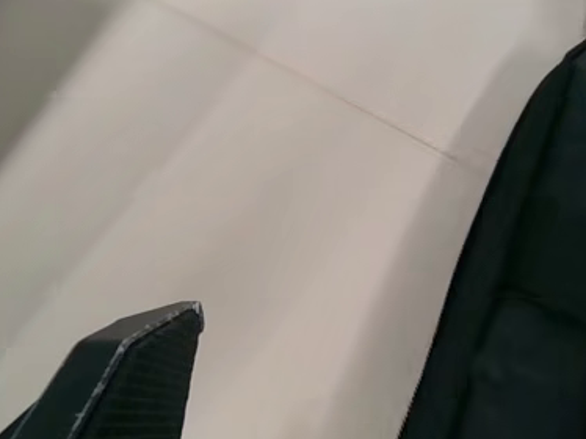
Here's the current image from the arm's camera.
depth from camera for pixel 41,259 22.6 centimeters
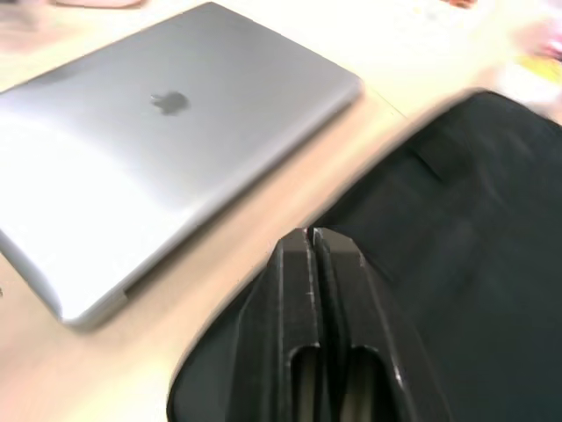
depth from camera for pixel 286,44 34.9 centimeters
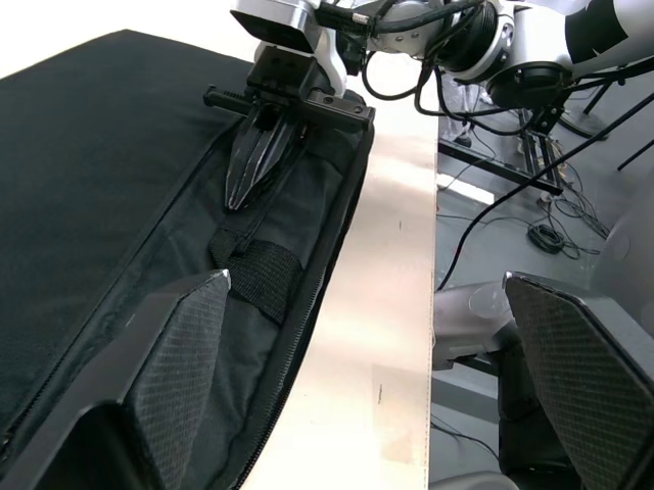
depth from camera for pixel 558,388 8.0 centimeters
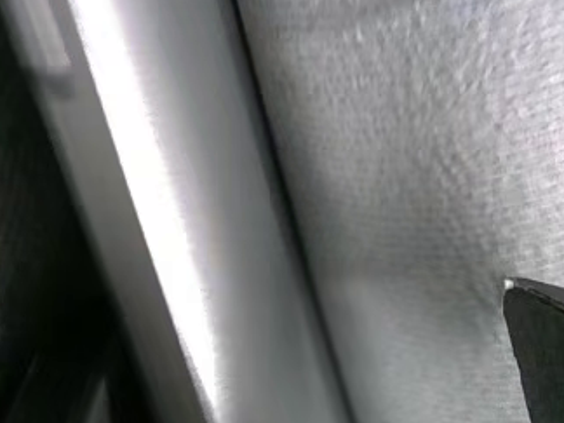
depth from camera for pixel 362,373 10.9 centimeters
